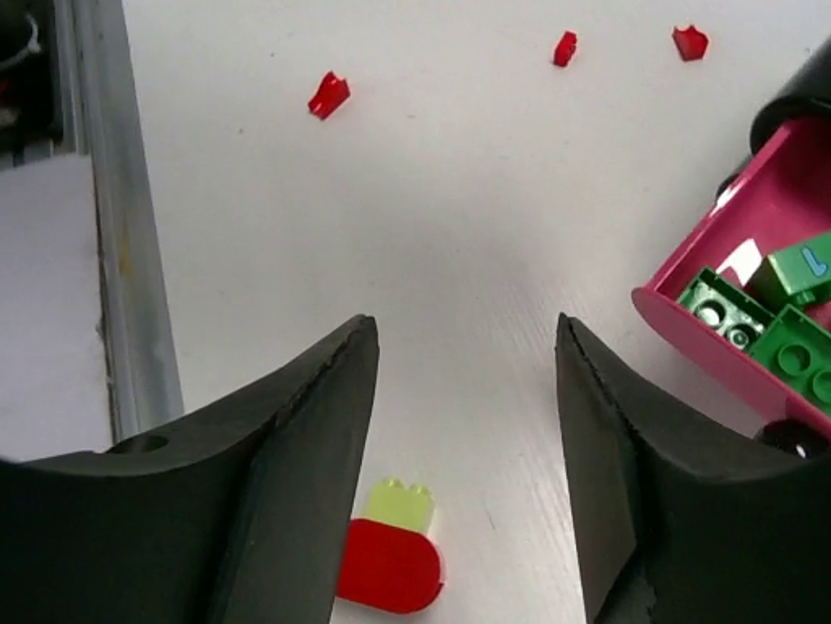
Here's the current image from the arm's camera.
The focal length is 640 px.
Input: If the camera had to dodge the green brick at pixel x=804, y=356, which way should it dodge, left or right?
Output: left
Input: If the yellow-green lego at pixel x=396, y=504 and the green brick at pixel x=804, y=356 traded places, would the green brick at pixel x=804, y=356 then be on the right or left of the yellow-green lego at pixel x=396, y=504 in the photo?
Output: left
Input: Scanning the image from right to left, would you reach the yellow-green lego at pixel x=396, y=504 before or after the gripper?
Output: after
Input: A gripper heading camera-right to come level with the red lego at pixel x=335, y=90 halts here. Which error is this, stopped short or overshot?
Output: overshot
Input: A stop to keep the red lego at pixel x=335, y=90 from being dragged toward the gripper should go on which side of the red lego at pixel x=335, y=90, left or right, in the camera's view?
Output: right
